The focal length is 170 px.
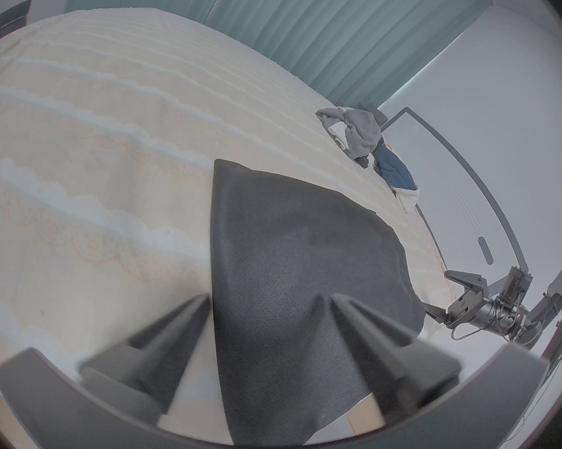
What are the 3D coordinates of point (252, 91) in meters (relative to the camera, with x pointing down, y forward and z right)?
(-0.259, 0.278, -0.053)

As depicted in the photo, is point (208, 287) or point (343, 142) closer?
point (208, 287)

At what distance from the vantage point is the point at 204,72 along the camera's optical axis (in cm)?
21.3

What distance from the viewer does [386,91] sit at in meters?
1.25

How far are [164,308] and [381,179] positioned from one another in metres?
0.74

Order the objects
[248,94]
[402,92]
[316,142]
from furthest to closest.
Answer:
[402,92] > [316,142] > [248,94]

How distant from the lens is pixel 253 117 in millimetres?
225

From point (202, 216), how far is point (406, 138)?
1546 millimetres

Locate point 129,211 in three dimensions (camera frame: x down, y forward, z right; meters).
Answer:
(-0.006, 0.079, -0.088)

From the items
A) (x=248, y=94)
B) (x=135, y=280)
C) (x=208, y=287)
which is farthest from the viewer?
(x=248, y=94)

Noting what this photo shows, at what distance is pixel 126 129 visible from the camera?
0.310 feet

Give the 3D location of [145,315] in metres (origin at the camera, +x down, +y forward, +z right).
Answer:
(0.046, 0.064, -0.064)

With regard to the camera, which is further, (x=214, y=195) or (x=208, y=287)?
(x=214, y=195)

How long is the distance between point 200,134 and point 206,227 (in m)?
0.10

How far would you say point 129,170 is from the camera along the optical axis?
0.09 meters

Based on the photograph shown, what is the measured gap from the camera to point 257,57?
59.9cm

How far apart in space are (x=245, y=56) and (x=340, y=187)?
25.31 inches

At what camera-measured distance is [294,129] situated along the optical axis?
296mm

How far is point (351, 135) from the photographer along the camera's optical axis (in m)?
0.42

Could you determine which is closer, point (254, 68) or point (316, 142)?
point (316, 142)

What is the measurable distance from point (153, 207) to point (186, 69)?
26.3cm

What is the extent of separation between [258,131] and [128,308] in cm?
22.7

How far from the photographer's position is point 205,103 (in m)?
0.17
